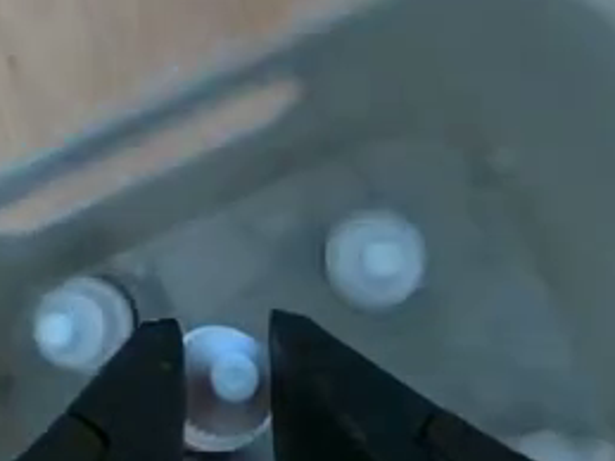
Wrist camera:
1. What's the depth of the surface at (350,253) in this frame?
174mm
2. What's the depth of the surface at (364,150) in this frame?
186mm
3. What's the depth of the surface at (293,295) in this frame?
184mm
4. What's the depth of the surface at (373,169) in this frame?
187mm
